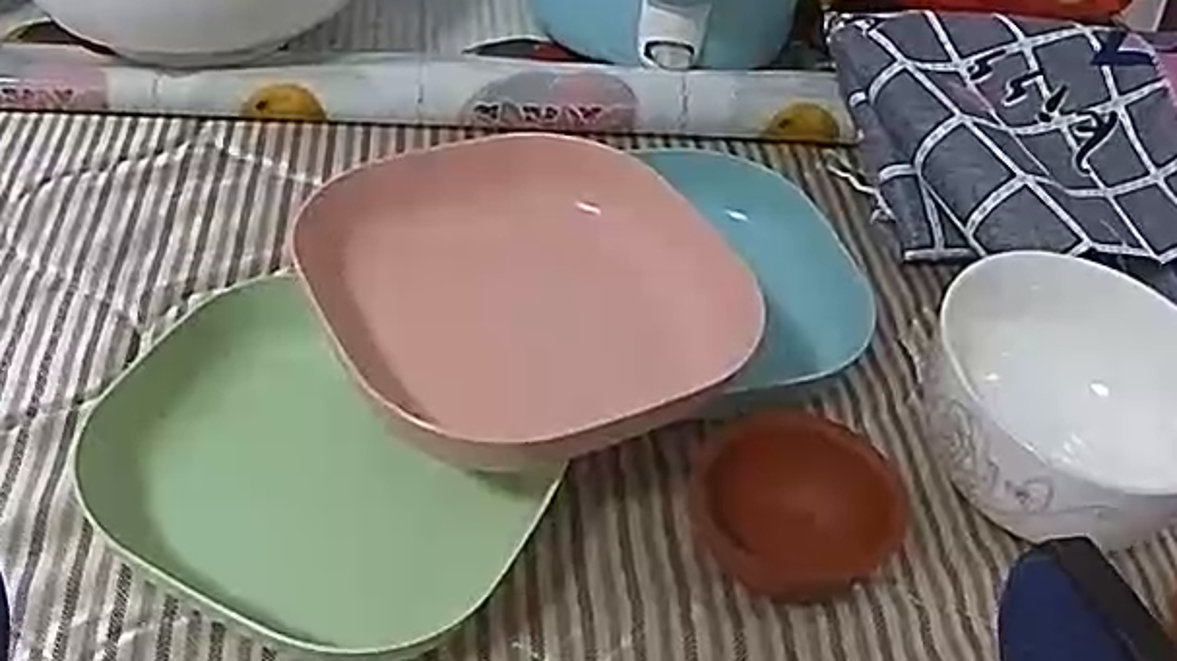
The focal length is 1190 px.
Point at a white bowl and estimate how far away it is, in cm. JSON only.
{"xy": [1081, 402], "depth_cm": 41.7}
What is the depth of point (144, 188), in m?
0.502
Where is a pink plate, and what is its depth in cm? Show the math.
Position in the image: (530, 307)
Endpoints: (343, 361), (705, 220)
Span in the image = sqrt((705 - 343)**2 + (361 - 220)**2) = 388 px
Actual span ~ 13.6 cm
Depth = focal length * actual span / span in the image = 1190 * 13.6 / 388 = 41.7 cm
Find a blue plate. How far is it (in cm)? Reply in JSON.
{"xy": [821, 314], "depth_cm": 45.2}
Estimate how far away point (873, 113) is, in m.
0.531
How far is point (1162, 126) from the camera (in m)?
0.530
